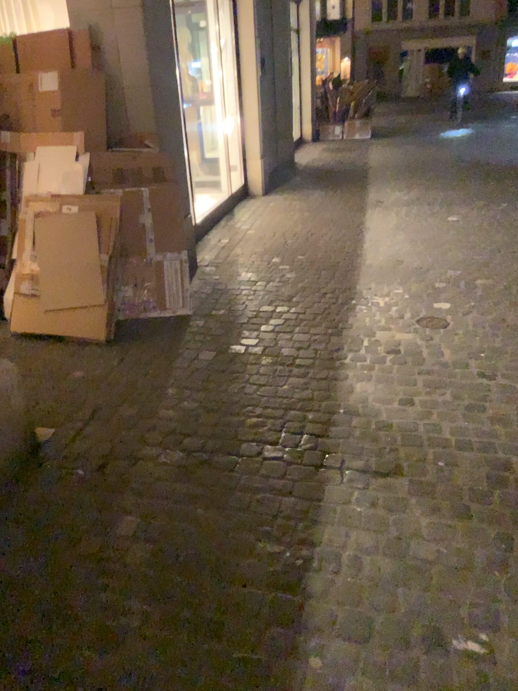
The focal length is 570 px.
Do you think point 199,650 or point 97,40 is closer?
point 199,650

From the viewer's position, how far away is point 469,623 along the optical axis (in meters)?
1.53

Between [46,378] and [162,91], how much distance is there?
2013 millimetres

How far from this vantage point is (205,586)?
66.4 inches

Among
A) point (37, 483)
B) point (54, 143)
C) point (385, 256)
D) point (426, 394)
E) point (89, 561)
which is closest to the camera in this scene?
point (89, 561)

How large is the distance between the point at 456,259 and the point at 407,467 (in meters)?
2.83

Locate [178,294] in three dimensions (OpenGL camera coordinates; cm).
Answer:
(-51, 28, -370)

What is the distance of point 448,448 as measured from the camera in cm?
227

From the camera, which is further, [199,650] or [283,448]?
[283,448]

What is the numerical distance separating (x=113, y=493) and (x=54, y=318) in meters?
1.55

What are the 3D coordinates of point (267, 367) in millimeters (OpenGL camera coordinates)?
(48, -151, -2975)

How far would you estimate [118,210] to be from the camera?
136 inches

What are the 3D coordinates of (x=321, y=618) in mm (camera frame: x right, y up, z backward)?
(173, -765, -1567)

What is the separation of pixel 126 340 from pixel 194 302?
0.68 m

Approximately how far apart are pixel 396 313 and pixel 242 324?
96 centimetres

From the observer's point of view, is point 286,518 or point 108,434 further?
point 108,434

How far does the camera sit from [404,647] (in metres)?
1.47

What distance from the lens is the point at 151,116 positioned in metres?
3.70

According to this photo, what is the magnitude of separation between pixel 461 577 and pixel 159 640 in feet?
2.87

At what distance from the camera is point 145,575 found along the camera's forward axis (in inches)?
68.1

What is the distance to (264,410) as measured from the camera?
102 inches

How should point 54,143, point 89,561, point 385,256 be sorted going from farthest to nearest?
point 385,256, point 54,143, point 89,561

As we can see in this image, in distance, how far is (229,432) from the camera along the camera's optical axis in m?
2.44
